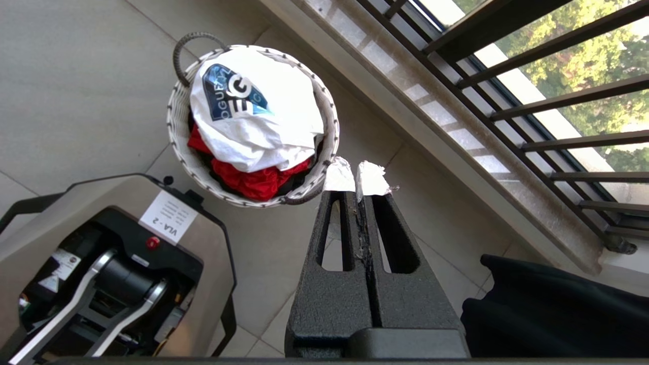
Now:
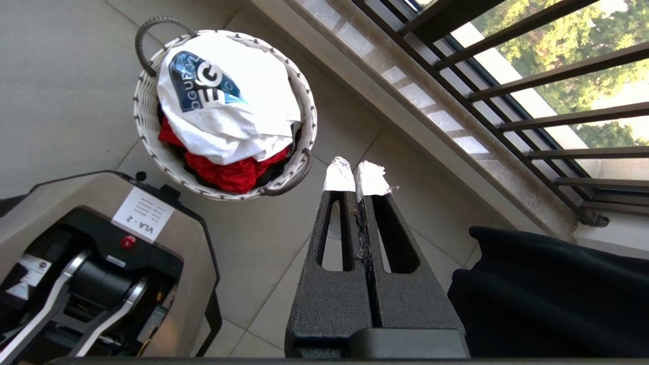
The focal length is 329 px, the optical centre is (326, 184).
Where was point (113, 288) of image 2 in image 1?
[136, 286]
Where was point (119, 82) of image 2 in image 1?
[153, 91]
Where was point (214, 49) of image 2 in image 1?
[245, 63]
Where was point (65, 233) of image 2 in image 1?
[95, 230]
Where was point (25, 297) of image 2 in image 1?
[55, 289]
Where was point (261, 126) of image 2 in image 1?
[285, 137]
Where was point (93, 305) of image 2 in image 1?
[115, 302]
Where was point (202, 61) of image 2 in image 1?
[233, 73]
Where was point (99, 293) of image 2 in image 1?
[122, 291]
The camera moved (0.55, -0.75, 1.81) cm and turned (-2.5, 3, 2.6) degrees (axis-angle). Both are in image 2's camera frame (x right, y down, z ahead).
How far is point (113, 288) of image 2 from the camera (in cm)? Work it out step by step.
Match in image 1: (136, 286)
Lens distortion: small
With the camera's turn undone = (136, 286) rotated by (2.5, -3, -2.6) degrees = (120, 282)
Parallax in x = 120 - 113 = 7 px, too small to triangulate
Depth ≈ 86.5 cm
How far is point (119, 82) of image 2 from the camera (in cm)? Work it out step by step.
Match in image 1: (153, 91)
Lens distortion: small
With the camera's turn undone = (153, 91) rotated by (2.5, -3, -2.6) degrees = (123, 81)
Parallax in x = 123 - 119 = 4 px, too small to triangulate
Depth ≈ 111.8 cm
